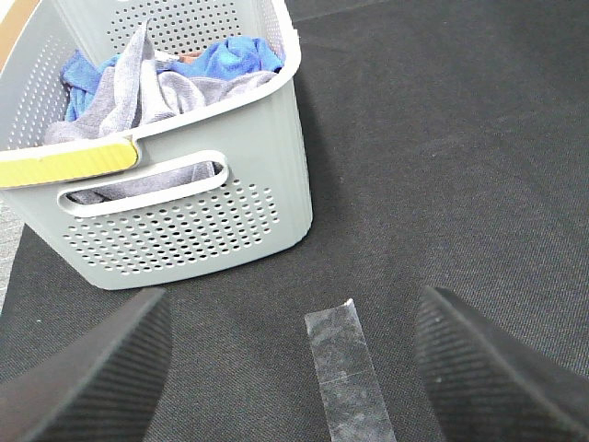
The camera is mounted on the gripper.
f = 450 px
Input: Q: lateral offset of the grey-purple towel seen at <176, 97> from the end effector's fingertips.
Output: left 108 mm
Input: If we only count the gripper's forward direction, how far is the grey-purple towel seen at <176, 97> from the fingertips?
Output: ~350 mm
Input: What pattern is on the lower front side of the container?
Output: It has rows of small round holes.
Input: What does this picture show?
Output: A grey plastic basket holding grey and blue cloths sits on a black surface, with a strip of shiny tape in front and two blurry dark gripper fingers at the bottom edge.
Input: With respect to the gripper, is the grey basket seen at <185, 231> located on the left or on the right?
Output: left
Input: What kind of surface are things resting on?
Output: They are on a flat surface covered in black, fabric-like material.
